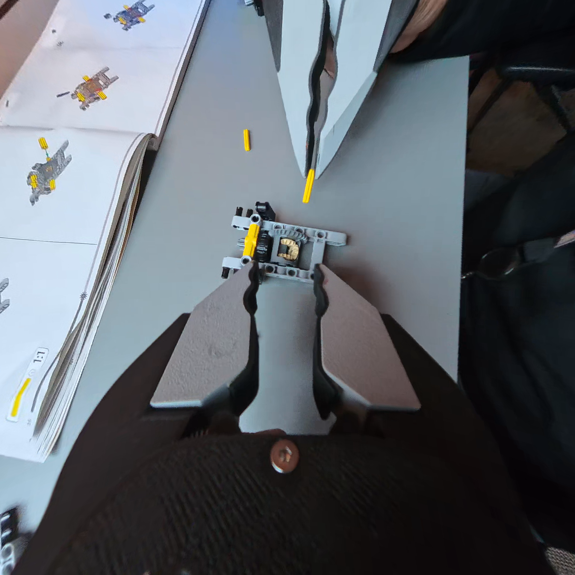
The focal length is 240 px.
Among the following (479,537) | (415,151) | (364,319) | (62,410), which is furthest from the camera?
(415,151)

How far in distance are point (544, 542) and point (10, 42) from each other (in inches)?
31.35

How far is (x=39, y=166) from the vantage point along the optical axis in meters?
0.220

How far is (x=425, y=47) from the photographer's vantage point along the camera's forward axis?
22.8cm

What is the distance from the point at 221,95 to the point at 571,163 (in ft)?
0.999

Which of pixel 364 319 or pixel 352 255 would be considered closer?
pixel 364 319

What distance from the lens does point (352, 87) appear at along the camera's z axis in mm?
143

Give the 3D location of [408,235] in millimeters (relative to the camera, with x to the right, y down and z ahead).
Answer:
(94, -40, 187)

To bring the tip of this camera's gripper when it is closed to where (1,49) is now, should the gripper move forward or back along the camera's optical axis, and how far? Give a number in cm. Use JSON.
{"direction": "forward", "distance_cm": 14.3}

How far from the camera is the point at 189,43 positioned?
0.875ft

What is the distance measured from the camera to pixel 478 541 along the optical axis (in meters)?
0.040

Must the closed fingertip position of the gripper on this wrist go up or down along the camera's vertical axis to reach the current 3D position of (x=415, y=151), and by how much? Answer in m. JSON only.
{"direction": "up", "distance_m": 0.103}

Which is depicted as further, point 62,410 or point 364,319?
point 62,410

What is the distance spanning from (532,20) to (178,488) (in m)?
0.435

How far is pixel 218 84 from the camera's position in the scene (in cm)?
25.3

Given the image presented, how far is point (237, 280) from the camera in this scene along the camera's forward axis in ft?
0.372

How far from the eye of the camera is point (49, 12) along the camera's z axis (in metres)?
0.314

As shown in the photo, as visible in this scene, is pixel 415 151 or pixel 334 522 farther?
pixel 415 151

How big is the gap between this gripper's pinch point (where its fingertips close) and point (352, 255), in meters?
0.061

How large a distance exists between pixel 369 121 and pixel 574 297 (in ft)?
0.671

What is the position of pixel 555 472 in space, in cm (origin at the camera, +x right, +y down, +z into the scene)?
(20.4, 14.1, 18.4)

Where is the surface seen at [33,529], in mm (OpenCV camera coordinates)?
(-151, 143, 143)

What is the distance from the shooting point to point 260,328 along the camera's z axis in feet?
0.566

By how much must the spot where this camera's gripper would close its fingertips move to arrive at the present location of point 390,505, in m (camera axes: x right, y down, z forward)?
(0.019, 0.054, -0.109)

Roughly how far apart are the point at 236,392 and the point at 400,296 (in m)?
0.144

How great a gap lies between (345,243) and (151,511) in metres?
0.167

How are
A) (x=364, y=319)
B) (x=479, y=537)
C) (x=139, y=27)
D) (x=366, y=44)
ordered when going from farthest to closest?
1. (x=139, y=27)
2. (x=366, y=44)
3. (x=364, y=319)
4. (x=479, y=537)
